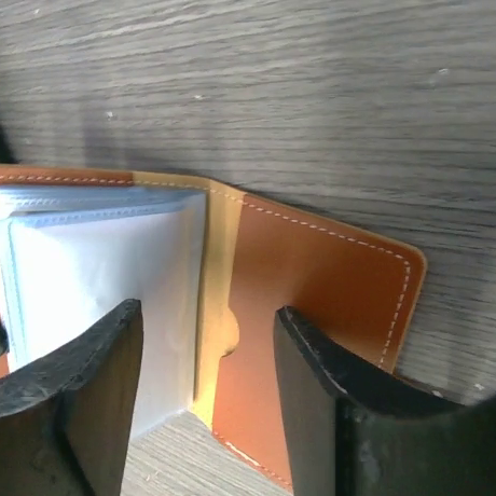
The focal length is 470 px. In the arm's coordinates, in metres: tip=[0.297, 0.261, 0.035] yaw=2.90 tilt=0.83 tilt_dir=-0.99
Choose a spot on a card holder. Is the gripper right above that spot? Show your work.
Card holder: pixel (286, 258)
Going straight down, the gripper lands at: (245, 292)
Offset right in the picture ≈ 0.015 m
Offset up in the picture ≈ 0.017 m
Picture right, in the arm's axes = (cos(yaw), sin(yaw)) = (cos(2.90), sin(2.90)) = (-0.971, 0.239)
Picture up, in the arm's axes = (-sin(yaw), cos(yaw)) = (-0.239, -0.971)
Move = offset right × picture right + offset up × picture up = 0.015 × (-0.971, 0.239) + 0.017 × (-0.239, -0.971) = (-0.019, -0.013) m
Target = tip + move = (0.297, 0.261) + (-0.019, -0.013) = (0.278, 0.248) m
Length of the move = √((-0.019)² + (-0.013)²) = 0.023 m
Lined up (within 0.02 m)? 0.023 ≥ 0.02, so no
